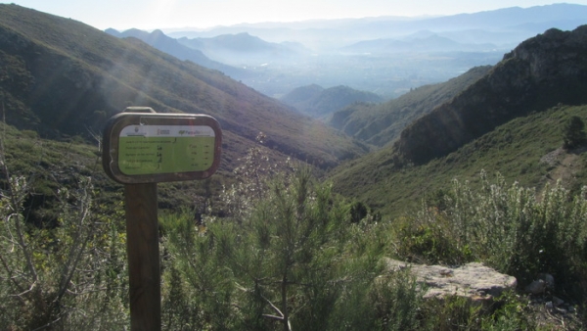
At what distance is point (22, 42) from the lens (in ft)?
179

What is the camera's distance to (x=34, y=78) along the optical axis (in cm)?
4903

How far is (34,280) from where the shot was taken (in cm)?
211

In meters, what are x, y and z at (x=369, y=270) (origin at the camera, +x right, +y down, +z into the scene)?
(0.37, 0.51, 1.87)

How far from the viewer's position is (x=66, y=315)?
2080 millimetres

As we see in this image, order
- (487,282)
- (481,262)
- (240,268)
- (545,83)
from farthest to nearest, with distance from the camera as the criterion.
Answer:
1. (545,83)
2. (481,262)
3. (487,282)
4. (240,268)

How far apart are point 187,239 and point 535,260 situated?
2.82m

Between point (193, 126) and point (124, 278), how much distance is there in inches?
44.2

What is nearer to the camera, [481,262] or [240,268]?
[240,268]

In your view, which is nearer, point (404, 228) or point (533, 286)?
point (533, 286)

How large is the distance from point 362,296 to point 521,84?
5070 centimetres

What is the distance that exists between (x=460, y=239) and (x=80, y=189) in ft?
11.0

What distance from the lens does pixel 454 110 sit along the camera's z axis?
1882 inches

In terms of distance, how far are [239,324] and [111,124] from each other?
1.07 meters

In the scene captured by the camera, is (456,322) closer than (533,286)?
Yes

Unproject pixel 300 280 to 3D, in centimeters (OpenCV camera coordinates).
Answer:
(4, 55, 186)

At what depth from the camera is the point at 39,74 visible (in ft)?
167

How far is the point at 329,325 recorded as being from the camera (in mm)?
1778

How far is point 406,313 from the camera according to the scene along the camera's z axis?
6.37ft

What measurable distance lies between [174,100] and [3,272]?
73.0 meters

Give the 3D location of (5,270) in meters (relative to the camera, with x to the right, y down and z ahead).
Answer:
(-1.67, 0.61, 2.25)

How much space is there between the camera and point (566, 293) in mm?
2928

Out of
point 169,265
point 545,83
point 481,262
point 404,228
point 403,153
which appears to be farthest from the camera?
point 403,153
